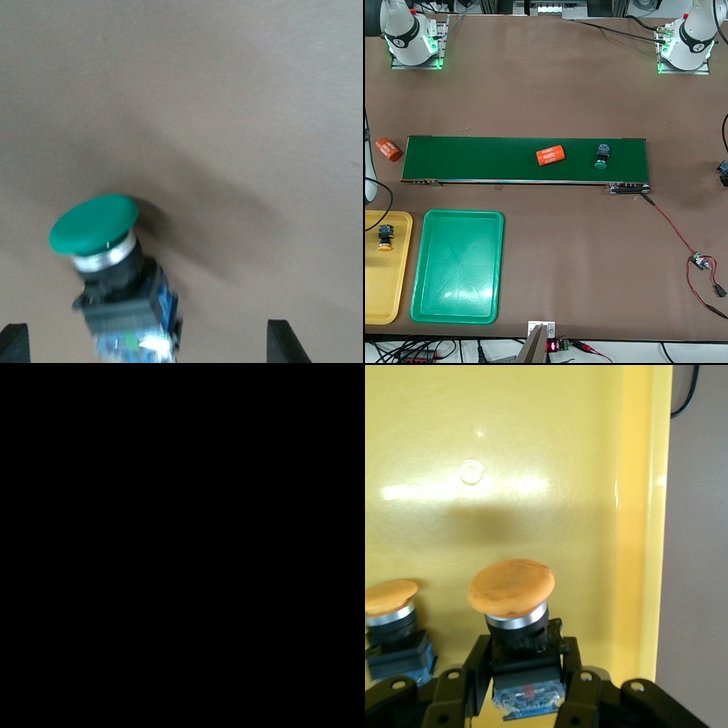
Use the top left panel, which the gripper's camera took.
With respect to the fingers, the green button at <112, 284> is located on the left.
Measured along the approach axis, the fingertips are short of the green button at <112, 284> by 1 centimeter.
